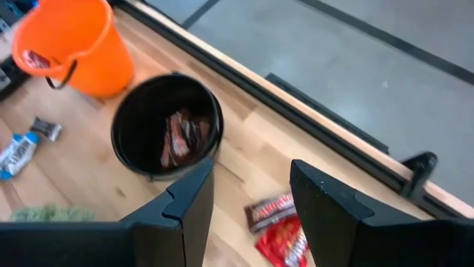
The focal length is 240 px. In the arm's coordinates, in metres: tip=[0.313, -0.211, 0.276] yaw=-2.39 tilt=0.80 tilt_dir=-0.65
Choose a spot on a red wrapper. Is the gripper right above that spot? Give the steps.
Red wrapper: pixel (282, 244)
Where the gripper would land: (274, 219)
Error right in the image ≈ 0.009 m
Error up in the image ≈ -0.032 m
Image right, in the arm's axes = (cos(yaw), sin(yaw)) = (cos(-2.39), sin(-2.39)) = (-0.731, -0.683)
Image up, in the arm's axes = (-sin(yaw), cos(yaw)) = (0.683, -0.731)
Move = error right · image right + error up · image up = 0.009 · (-0.731, -0.683) + (-0.032) · (0.683, -0.731) = (-0.028, 0.017) m
Target = tip + move = (0.313, -0.211) + (-0.028, 0.017) = (0.285, -0.194) m
Distance to move = √((-0.028)² + 0.017²) = 0.033 m
Lined up (within 0.02 m)? 0.033 ≥ 0.02, so no
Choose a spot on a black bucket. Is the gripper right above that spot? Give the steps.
Black bucket: pixel (170, 93)
Where the gripper would land: (274, 219)
Error right in the image ≈ -0.144 m
Error up in the image ≈ 0.178 m
Image right, in the arm's axes = (cos(yaw), sin(yaw)) = (cos(-2.39), sin(-2.39)) = (-0.731, -0.683)
Image up, in the arm's axes = (-sin(yaw), cos(yaw)) = (0.683, -0.731)
Move = error right · image right + error up · image up = -0.144 · (-0.731, -0.683) + 0.178 · (0.683, -0.731) = (0.227, -0.032) m
Target = tip + move = (0.313, -0.211) + (0.227, -0.032) = (0.540, -0.243) m
Distance to move = √(0.227² + (-0.032)²) = 0.229 m
Lined up (within 0.02 m)? 0.229 ≥ 0.02, so no
